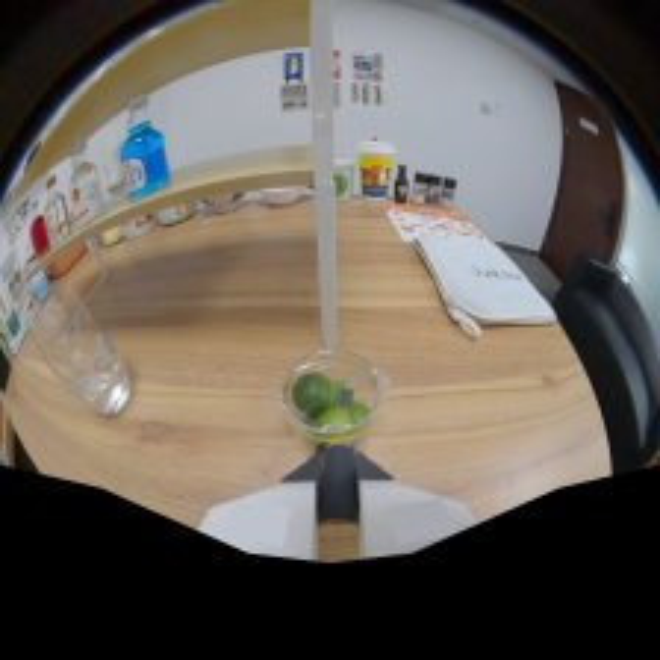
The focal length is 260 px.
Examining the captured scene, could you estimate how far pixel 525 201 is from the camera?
163.2cm

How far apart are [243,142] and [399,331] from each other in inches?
76.97

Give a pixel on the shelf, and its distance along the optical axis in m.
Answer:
[222,178], 0.128 m

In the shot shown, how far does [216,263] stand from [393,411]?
322 mm

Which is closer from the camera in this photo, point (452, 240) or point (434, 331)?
point (434, 331)

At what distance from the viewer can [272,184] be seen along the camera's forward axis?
12.9 cm

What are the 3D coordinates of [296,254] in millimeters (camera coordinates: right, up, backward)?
(-50, 112, -362)

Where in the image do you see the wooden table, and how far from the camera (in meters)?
[487,399], 0.196 meters

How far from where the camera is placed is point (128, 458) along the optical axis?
15.2cm

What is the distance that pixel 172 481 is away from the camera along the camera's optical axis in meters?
0.146

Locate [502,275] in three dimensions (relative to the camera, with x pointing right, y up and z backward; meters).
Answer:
(0.248, 0.081, -0.304)

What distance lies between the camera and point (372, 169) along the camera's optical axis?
1.560 feet

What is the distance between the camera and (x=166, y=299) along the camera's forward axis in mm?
302

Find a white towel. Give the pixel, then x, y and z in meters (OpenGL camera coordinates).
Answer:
[484,281], at (0.201, 0.066, -0.288)

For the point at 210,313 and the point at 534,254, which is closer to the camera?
the point at 210,313

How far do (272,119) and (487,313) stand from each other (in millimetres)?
1920

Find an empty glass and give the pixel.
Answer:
[81, 352]

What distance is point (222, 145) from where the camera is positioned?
4.660 ft

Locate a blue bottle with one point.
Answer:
(142, 154)

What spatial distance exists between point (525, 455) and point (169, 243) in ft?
2.119

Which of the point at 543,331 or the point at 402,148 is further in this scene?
the point at 402,148

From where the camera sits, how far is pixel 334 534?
129 mm
